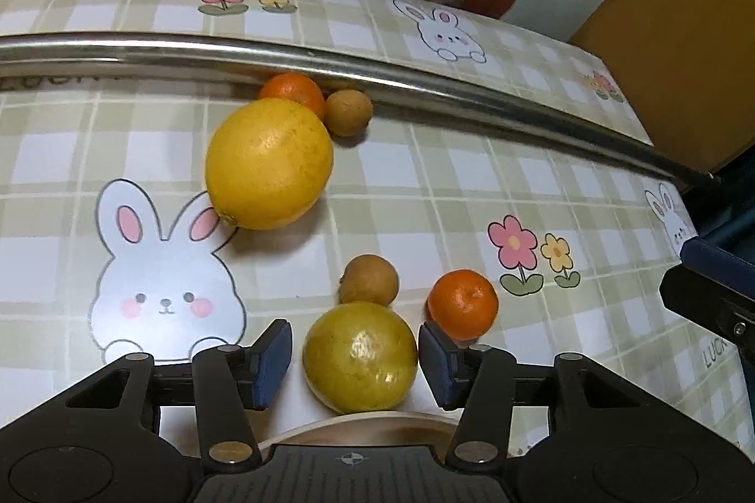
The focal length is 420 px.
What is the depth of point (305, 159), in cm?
17.1
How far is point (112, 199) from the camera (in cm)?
17.7
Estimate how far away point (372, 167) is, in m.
0.24
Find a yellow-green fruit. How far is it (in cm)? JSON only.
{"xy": [359, 353], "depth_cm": 15.1}
